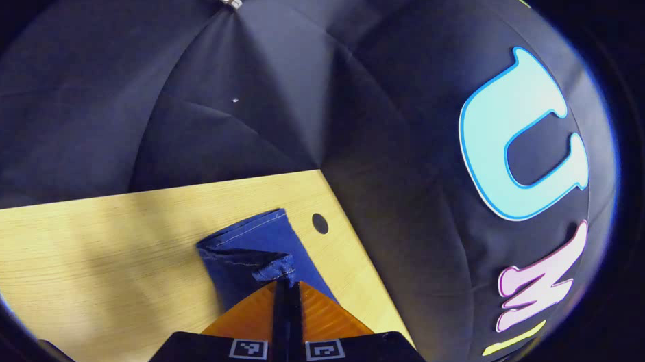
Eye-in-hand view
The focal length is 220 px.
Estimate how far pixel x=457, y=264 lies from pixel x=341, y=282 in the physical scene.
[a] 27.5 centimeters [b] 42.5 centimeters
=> a
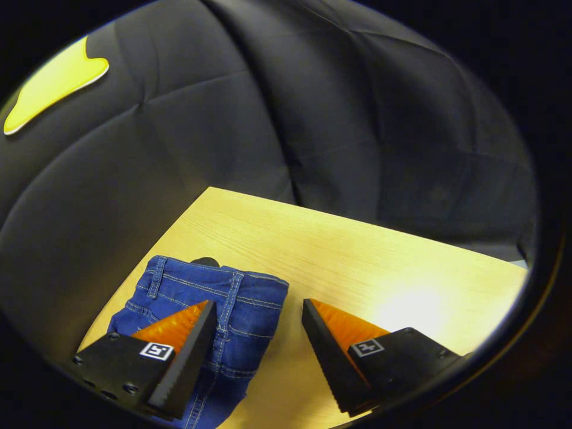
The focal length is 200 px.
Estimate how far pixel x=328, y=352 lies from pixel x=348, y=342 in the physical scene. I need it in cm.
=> 1.3 centimeters
